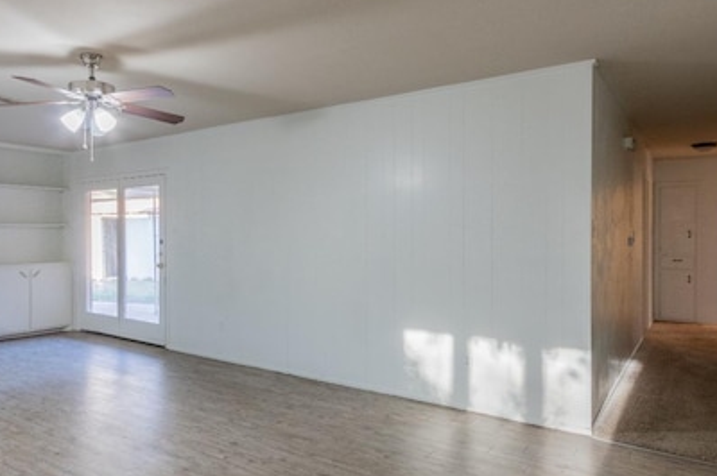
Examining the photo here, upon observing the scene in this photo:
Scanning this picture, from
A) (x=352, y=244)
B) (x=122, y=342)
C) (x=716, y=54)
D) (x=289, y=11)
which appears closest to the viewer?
(x=289, y=11)

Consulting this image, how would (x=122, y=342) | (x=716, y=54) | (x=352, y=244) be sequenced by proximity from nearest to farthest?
(x=716, y=54), (x=352, y=244), (x=122, y=342)

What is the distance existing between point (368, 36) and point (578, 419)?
304cm

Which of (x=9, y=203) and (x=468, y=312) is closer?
(x=468, y=312)

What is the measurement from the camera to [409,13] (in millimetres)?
3071

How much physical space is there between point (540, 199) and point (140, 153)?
15.8 ft

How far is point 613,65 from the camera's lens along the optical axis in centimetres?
424

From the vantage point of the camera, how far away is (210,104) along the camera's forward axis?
4.93 meters

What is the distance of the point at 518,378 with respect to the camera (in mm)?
4406

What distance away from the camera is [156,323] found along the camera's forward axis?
662 centimetres

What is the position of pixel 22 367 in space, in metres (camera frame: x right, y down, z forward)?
(-3.54, 1.38, 5.33)

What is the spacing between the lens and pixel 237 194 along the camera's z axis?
19.3 feet

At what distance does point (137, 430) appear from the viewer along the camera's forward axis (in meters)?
3.79

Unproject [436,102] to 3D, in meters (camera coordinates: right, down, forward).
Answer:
(0.62, -1.13, 4.70)

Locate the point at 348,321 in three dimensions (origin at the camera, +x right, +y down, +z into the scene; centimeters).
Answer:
(-12, 78, 519)

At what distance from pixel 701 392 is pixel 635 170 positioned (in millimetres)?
2595

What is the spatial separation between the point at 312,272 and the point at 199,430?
200 cm

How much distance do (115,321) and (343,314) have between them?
11.9 ft

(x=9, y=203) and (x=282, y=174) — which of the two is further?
(x=9, y=203)

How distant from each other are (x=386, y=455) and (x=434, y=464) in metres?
0.30

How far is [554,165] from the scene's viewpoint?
4.27 m

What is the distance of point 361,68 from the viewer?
13.4ft

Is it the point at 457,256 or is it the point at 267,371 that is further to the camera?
the point at 267,371
